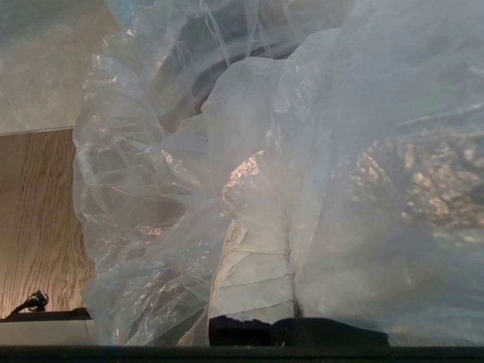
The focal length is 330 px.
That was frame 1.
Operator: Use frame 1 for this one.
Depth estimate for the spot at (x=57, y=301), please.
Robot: ~68.4 centimeters
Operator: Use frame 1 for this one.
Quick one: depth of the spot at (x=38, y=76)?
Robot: ~88.8 centimeters
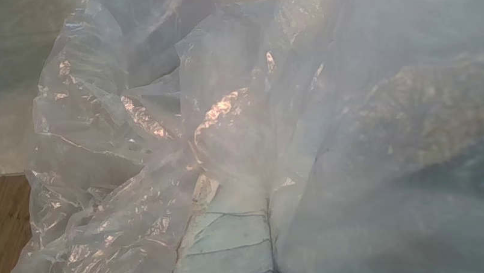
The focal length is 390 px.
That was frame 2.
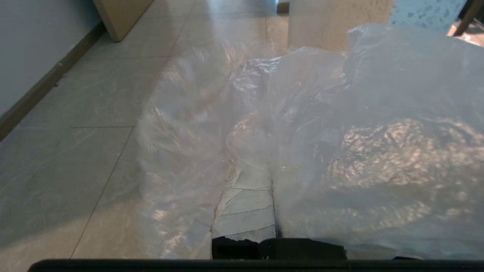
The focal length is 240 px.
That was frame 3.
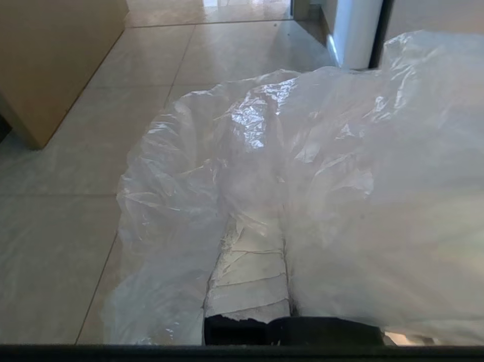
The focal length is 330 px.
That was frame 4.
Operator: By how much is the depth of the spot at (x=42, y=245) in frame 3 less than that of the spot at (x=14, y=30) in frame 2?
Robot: 57.9 centimeters
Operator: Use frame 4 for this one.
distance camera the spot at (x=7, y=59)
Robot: ~103.6 centimeters
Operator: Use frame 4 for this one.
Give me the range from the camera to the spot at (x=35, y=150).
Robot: ~119.7 centimeters
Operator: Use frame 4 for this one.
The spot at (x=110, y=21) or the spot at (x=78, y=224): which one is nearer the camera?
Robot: The spot at (x=78, y=224)
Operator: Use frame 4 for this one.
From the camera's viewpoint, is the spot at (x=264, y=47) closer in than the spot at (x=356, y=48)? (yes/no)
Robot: No
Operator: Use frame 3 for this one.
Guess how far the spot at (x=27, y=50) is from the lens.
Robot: ~124.1 centimeters
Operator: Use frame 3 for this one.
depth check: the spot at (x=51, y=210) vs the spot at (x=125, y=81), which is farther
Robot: The spot at (x=125, y=81)
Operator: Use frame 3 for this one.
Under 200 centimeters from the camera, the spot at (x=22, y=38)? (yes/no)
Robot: Yes
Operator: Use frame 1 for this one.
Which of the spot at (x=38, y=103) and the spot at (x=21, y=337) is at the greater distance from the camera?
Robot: The spot at (x=38, y=103)
